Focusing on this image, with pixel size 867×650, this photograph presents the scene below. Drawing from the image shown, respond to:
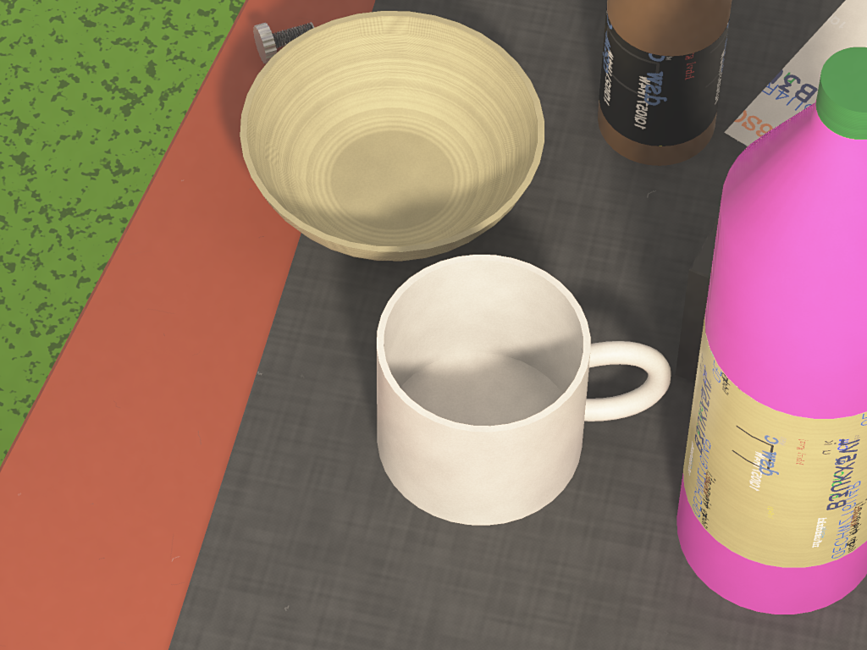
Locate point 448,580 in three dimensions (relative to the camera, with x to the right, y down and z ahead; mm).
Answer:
(6, 110, 1407)

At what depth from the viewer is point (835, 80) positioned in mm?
1167

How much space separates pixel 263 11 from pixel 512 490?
0.31m

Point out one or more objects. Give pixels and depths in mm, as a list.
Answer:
- mug (492, 373): 1462 mm

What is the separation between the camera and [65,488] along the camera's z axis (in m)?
1.43

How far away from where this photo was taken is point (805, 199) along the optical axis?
1193 millimetres

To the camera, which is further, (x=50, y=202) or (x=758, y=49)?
(x=50, y=202)

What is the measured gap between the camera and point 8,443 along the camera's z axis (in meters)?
2.56

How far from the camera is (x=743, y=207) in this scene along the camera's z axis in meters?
1.22

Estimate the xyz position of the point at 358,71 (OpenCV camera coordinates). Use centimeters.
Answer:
(-3.5, -11.9, 153.9)

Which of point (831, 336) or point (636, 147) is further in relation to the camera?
point (636, 147)

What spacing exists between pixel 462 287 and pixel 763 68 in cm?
23.0

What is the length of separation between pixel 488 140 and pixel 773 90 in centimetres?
14.3

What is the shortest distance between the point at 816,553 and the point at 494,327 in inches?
7.36

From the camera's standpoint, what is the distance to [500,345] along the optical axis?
1.46 meters

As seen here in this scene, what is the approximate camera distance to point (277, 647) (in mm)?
1388

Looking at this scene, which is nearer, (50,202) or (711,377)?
(711,377)

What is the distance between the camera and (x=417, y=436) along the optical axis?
1.38 m
